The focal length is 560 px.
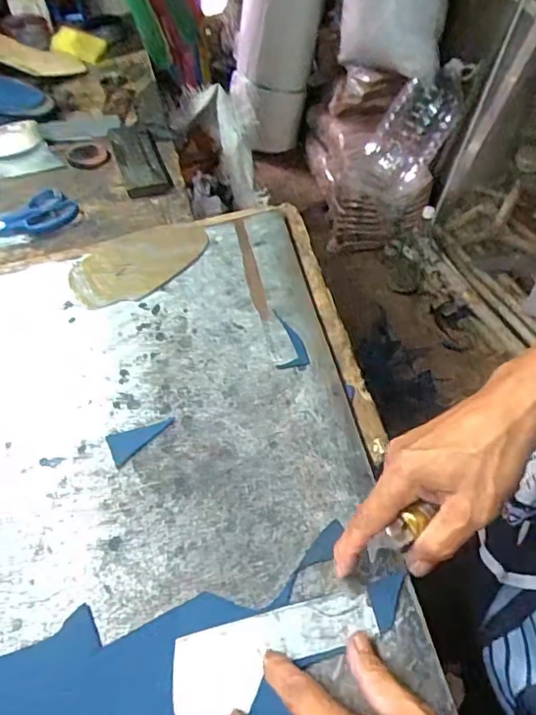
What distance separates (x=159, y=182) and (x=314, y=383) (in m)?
0.369

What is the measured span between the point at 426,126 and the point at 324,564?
5.325ft

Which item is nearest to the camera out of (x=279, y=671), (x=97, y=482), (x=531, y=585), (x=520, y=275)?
(x=279, y=671)

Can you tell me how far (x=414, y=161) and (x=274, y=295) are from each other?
139.3 cm

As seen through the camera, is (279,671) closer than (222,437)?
Yes

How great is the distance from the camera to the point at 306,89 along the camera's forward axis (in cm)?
212.3

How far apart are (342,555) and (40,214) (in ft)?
1.758

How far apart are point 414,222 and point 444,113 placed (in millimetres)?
327

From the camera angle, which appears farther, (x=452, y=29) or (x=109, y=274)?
(x=452, y=29)

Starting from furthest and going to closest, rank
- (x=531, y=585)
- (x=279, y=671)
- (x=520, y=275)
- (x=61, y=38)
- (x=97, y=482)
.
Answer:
(x=520, y=275)
(x=61, y=38)
(x=97, y=482)
(x=531, y=585)
(x=279, y=671)

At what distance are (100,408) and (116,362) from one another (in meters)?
0.047

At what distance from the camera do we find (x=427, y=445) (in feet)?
1.129

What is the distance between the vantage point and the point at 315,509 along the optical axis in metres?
0.415

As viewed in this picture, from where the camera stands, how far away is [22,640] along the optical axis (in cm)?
37.2

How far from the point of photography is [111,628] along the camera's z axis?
0.374m

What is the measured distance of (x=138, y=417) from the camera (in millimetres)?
471

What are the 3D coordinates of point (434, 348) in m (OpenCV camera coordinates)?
(0.492, -0.028, 1.655)

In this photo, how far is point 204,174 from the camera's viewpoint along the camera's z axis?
3.838 feet

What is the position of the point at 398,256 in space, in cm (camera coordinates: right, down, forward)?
(42.2, -32.6, 181.3)

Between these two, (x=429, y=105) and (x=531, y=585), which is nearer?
(x=531, y=585)

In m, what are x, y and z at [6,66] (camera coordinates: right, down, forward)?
(-0.423, -0.471, 0.905)

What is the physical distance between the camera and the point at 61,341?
0.529 metres

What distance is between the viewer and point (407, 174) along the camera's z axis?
5.728 ft
